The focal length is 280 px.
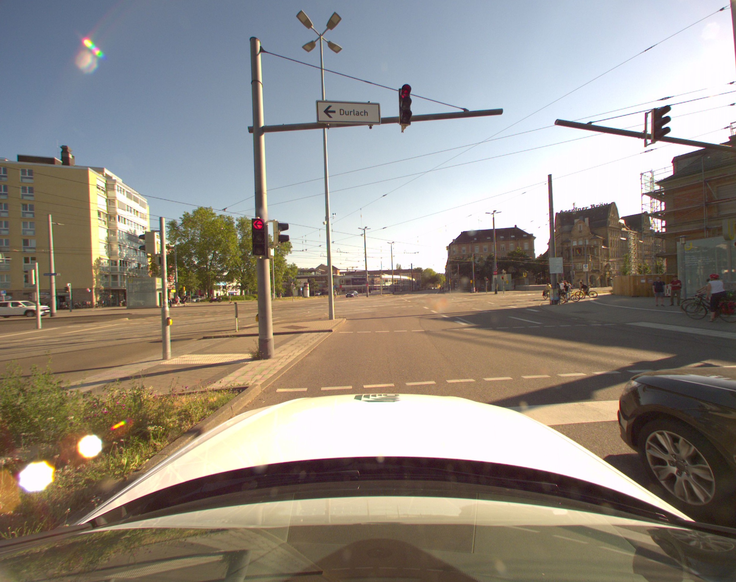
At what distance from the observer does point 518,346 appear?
729 centimetres

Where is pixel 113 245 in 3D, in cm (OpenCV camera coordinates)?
(-4724, -792, 5015)

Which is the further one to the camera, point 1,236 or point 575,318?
point 1,236

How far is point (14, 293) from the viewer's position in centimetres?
4231

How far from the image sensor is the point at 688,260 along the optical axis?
64.2 ft

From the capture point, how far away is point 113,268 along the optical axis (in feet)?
164

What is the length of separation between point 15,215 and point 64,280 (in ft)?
37.4

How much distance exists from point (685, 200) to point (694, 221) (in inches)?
82.2

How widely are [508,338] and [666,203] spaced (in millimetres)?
31667

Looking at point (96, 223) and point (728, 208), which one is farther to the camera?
point (96, 223)

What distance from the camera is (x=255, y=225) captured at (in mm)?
6052

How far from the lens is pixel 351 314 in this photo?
57.4 ft

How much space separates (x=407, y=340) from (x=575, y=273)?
82708 millimetres

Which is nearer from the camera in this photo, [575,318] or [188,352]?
[188,352]

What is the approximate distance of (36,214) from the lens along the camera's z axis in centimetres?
4321

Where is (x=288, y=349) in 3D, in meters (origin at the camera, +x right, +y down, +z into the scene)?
(-2.23, 1.55, 7.21)

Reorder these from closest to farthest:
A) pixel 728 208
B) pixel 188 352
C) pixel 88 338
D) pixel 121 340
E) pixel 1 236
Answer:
pixel 188 352 < pixel 121 340 < pixel 88 338 < pixel 728 208 < pixel 1 236

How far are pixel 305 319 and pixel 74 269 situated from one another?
53480 millimetres

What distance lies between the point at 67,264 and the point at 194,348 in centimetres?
5707

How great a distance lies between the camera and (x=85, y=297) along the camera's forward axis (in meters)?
45.0

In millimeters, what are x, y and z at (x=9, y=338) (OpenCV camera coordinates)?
(-15473, 2077, 11705)

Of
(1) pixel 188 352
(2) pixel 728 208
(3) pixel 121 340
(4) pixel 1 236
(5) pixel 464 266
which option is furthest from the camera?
(5) pixel 464 266

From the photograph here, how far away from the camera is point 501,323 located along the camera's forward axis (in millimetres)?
12369
